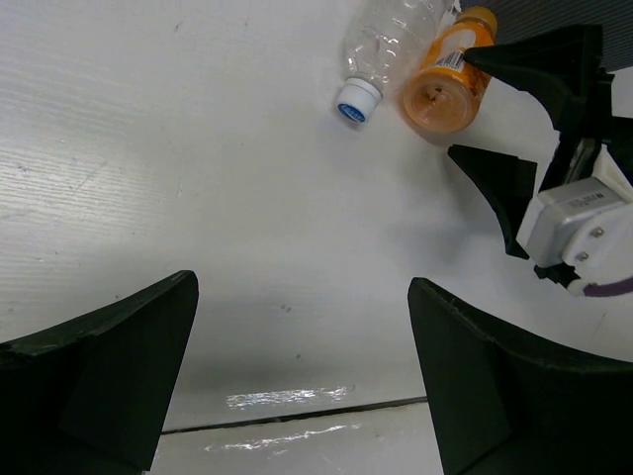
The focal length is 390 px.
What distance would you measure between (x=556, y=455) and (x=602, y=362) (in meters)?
0.019

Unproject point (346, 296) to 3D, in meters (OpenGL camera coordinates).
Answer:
(0.025, -0.046, -0.325)

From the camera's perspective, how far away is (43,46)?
0.222 meters

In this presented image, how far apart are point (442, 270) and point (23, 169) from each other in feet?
1.111

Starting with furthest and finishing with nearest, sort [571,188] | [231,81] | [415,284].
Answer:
[231,81], [571,188], [415,284]

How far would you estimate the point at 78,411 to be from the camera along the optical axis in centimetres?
7.8

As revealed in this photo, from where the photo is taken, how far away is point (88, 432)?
0.082 m

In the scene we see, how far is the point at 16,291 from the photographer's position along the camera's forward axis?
217 mm

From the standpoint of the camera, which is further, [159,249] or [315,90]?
[315,90]

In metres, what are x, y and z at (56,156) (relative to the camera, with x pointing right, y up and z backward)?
(-0.152, 0.050, -0.226)

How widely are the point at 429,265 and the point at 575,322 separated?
271mm

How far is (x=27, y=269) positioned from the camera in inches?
8.62

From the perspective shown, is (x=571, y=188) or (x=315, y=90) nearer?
(x=571, y=188)

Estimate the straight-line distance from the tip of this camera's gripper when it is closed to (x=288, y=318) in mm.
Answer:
156

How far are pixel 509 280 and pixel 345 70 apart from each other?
0.288 metres

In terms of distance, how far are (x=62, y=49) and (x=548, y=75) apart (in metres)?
0.292

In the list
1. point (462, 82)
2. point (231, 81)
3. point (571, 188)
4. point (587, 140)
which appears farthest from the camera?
point (462, 82)

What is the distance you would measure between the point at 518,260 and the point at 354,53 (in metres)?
0.290

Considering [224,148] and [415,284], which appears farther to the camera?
[224,148]

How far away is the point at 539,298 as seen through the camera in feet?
1.503

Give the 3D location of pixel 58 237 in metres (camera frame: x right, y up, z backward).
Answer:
(-0.152, 0.002, -0.226)

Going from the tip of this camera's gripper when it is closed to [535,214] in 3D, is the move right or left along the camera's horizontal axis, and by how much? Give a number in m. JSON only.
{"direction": "right", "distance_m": 0.127}

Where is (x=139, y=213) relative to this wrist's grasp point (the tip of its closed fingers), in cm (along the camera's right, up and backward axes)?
(-10.7, 3.5, -9.8)

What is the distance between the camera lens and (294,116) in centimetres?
30.1

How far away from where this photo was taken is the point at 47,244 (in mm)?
224

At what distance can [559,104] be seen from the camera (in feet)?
0.749

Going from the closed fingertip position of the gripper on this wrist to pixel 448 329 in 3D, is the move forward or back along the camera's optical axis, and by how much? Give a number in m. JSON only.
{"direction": "back", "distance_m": 0.045}
